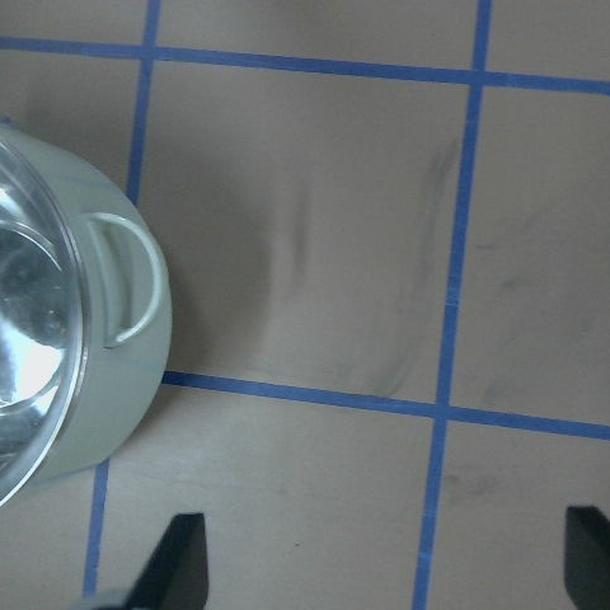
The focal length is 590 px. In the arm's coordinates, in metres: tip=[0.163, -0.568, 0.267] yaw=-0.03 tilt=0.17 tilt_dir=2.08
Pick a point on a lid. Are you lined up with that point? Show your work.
Lid: at (5, 304)
Going straight down, the gripper lands at: (388, 405)
Gap right in the image ≈ -0.257 m
Gap up in the image ≈ 0.074 m
Image right, in the arm's axes = (cos(yaw), sin(yaw)) = (cos(-0.03), sin(-0.03)) = (1.000, -0.030)
Image up, in the arm's axes = (-sin(yaw), cos(yaw)) = (0.030, 1.000)
Move = gap right * image right + gap up * image up = -0.257 * (1.000, -0.030) + 0.074 * (0.030, 1.000) = (-0.255, 0.082) m
New position = tip + move = (0.163, -0.568) + (-0.255, 0.082) = (-0.092, -0.486) m
Distance to move = sqrt((-0.255)^2 + 0.082^2) = 0.268 m
Lined up (within 0.02 m)? 0.268 >= 0.02, so no
